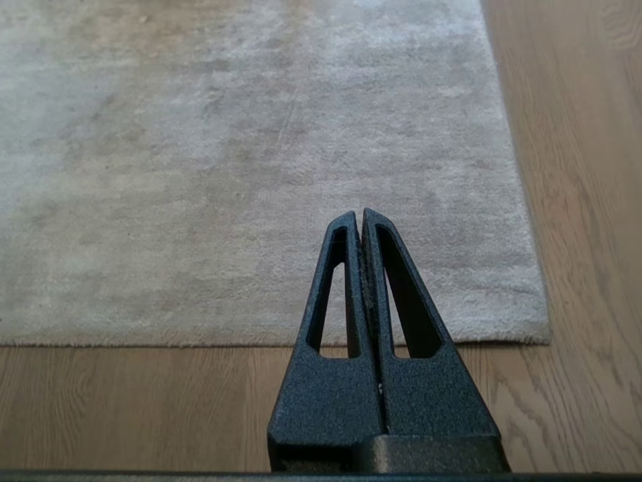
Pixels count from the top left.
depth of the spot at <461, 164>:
839 mm
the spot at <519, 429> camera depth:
627 mm
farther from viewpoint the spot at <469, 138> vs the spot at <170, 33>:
the spot at <170, 33>
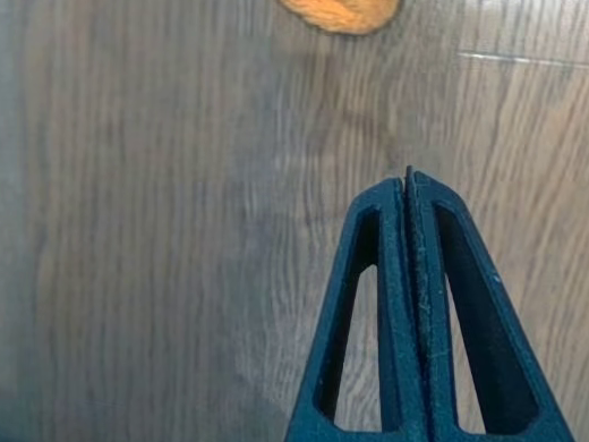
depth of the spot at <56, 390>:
501 mm
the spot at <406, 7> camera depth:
393 mm
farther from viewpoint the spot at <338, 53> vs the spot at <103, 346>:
the spot at <103, 346>
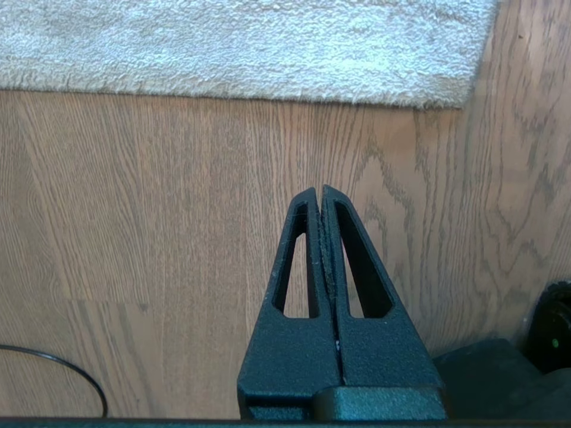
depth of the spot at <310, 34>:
376 mm
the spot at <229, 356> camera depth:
558 mm
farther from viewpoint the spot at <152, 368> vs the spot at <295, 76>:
the spot at <152, 368>
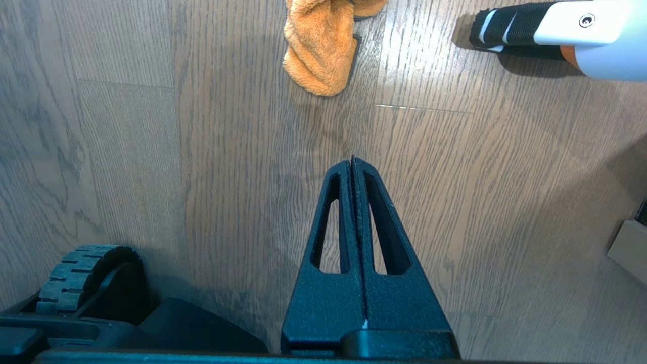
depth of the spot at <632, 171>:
416 mm
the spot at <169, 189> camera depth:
456 mm
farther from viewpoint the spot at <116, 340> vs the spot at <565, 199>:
the spot at <565, 199>
